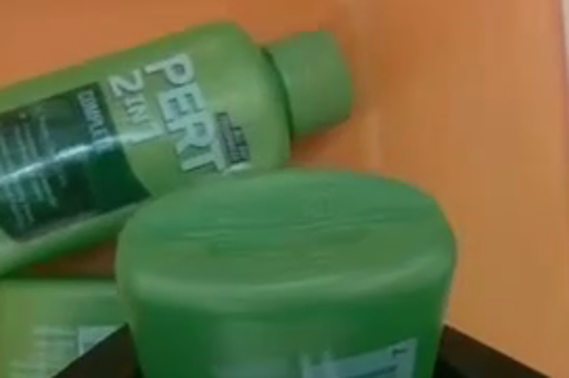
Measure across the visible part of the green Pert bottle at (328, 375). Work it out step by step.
True span ≈ 3.4 cm
Edge pixels: (143, 375), (431, 375)
Span in pixels = 431 − 143 = 288 px
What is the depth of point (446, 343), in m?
0.091
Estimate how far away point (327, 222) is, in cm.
7.9
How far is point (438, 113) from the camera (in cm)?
17.6
